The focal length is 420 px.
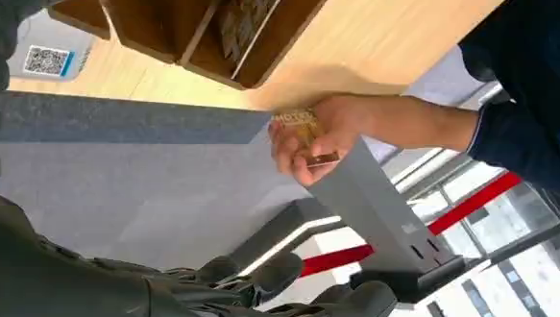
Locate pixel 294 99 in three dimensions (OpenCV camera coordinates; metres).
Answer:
(0.017, -0.070, 0.502)

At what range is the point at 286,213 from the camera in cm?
350.1

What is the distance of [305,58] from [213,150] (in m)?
1.720

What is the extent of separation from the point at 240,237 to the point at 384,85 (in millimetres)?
3180

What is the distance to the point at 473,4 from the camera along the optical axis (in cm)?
49.4

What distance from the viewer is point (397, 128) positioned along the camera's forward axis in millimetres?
562

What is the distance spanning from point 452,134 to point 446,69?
7.297ft

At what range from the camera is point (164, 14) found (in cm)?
18.4

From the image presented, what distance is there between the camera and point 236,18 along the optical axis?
0.489 feet

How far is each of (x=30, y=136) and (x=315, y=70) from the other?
4.436 feet

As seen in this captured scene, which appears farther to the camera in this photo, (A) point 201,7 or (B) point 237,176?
(B) point 237,176

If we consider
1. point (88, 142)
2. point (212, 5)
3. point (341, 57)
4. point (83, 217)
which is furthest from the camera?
point (83, 217)

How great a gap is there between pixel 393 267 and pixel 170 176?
1.332 metres

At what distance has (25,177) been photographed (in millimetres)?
1636

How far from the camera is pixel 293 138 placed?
46.9 cm

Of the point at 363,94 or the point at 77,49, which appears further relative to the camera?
the point at 363,94

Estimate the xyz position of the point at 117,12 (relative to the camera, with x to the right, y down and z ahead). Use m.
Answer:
(-0.066, -0.059, 0.171)

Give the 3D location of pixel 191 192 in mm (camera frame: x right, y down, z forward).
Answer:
(-517, 202, 2433)

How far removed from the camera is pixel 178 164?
2.089m

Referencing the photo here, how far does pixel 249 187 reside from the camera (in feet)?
9.037

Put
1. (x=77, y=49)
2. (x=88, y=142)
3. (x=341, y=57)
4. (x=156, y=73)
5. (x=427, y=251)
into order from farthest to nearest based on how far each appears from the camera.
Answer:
1. (x=88, y=142)
2. (x=427, y=251)
3. (x=341, y=57)
4. (x=156, y=73)
5. (x=77, y=49)

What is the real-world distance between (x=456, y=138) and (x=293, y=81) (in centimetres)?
26.4

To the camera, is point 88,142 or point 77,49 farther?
point 88,142
